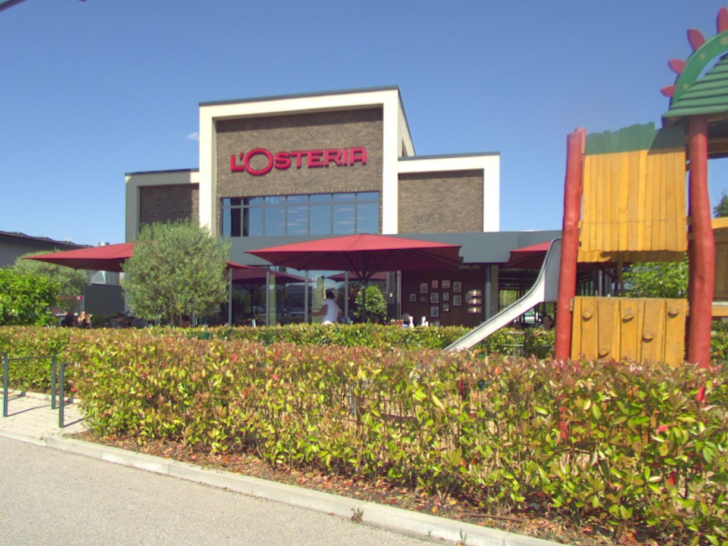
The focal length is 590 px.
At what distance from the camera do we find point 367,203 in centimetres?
2302

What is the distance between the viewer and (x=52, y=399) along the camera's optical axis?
29.5ft

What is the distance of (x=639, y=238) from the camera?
20.9 ft

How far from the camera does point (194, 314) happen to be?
8691 mm

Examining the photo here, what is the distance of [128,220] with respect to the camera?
24119 millimetres

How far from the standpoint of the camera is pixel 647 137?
20.8 ft

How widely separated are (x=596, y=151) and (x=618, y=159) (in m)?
0.23

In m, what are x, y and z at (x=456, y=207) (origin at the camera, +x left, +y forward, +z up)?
(-3.30, 22.37, 2.31)

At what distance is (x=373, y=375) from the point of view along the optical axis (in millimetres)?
4393

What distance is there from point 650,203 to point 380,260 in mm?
9876

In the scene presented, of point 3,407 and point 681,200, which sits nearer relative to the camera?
point 681,200

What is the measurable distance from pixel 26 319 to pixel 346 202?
43.4ft

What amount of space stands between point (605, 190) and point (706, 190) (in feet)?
5.96

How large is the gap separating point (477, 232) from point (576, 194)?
48.8 feet

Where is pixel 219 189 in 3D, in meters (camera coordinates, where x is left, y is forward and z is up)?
(5.93, 23.83, 3.31)

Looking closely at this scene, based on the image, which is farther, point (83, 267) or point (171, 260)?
point (83, 267)

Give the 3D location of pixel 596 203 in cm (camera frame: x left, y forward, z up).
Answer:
(-240, 661, 69)

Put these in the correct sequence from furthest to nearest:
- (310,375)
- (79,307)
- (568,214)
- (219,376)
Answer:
(79,307)
(568,214)
(219,376)
(310,375)

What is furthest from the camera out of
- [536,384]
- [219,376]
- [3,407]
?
[3,407]

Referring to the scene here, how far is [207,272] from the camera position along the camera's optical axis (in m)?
8.63

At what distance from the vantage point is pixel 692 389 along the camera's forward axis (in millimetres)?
3446

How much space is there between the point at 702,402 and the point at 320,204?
20.5 m
